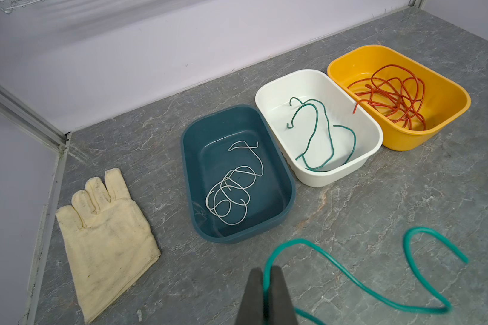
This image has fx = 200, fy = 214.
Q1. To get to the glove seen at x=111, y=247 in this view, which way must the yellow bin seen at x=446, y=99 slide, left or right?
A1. Left.

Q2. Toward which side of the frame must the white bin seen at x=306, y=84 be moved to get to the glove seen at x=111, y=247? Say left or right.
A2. Left.

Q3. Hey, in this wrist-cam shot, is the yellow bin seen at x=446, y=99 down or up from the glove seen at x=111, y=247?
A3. Up.

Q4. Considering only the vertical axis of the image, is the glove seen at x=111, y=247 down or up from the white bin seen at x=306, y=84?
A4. Down.

